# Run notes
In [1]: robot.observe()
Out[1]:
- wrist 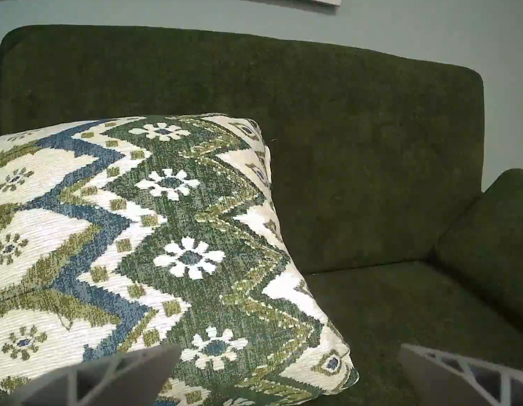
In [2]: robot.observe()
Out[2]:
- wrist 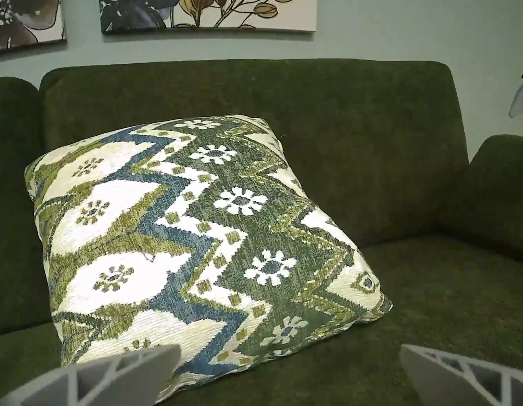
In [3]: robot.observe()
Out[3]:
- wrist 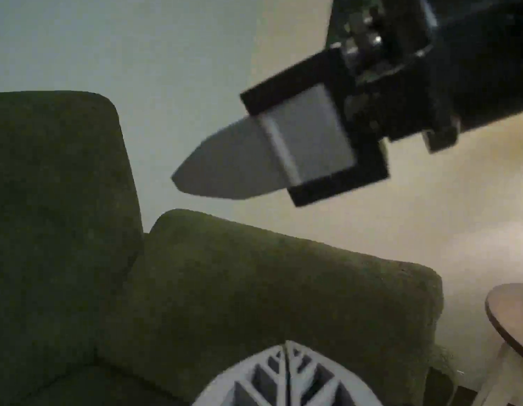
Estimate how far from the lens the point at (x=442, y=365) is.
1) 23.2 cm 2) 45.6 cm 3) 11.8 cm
2
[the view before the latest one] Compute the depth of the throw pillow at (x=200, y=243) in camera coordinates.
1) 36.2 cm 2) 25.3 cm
1
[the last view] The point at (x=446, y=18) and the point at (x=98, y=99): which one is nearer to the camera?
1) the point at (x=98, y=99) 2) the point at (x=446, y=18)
2
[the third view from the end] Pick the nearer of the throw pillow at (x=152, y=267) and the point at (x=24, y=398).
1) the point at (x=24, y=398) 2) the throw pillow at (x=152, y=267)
1
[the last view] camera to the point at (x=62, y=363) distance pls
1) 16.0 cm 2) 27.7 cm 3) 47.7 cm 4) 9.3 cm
3
